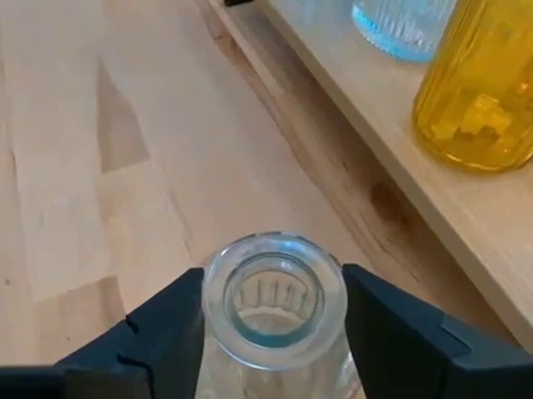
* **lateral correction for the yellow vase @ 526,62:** right
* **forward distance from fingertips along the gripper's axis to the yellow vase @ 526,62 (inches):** 1.9
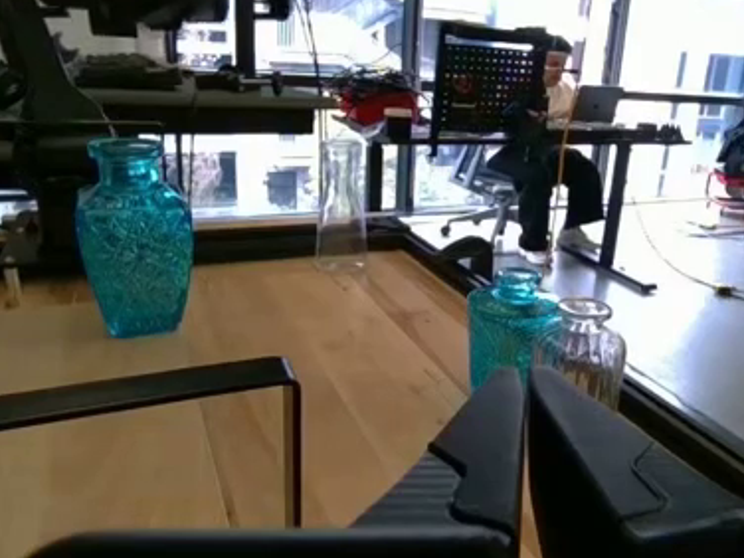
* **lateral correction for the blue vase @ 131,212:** left
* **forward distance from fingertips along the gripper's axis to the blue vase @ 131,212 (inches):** 11.8
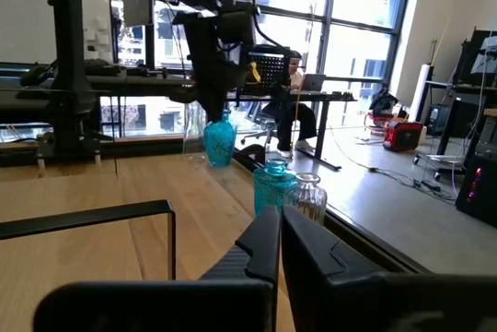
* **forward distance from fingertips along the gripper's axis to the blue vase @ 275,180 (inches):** 12.4
